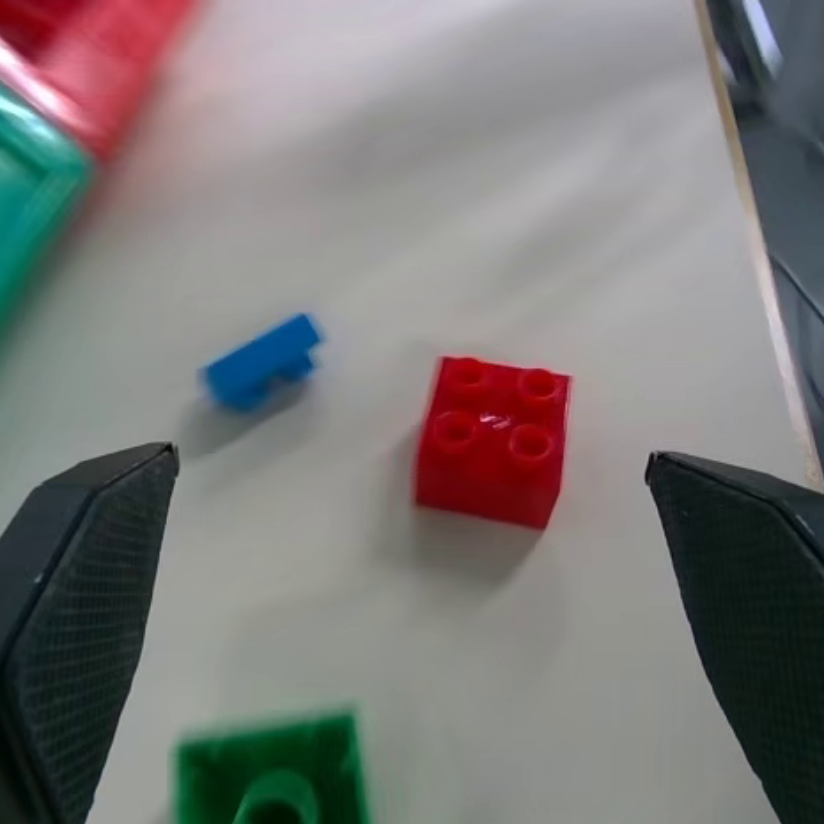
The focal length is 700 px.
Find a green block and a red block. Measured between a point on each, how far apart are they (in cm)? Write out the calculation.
Green block: pixel (273, 798), depth ~ 11.4 cm
Red block: pixel (493, 442), depth ~ 15.6 cm
Gap across the image ~ 7.2 cm
Depth gap = 15.6 - 11.4 = 4.2 cm
Distance = sqrt(gap across the image**2 + depth gap**2) = sqrt(7.2**2 + 4.2**2) = 8.3 cm
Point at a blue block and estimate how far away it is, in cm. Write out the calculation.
Location: (263, 360)
Opposite edges: (212, 399), (320, 335)
Apparent size = sqrt((320 - 212)**2 + (399 - 335)**2) = 126 px
True size ~ 3.3 cm
Distance from the camera = focal length * true size / apparent size = 700 * 3.3 / 126 = 18.3 cm
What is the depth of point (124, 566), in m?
0.081
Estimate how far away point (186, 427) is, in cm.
18.4
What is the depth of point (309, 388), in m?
0.187
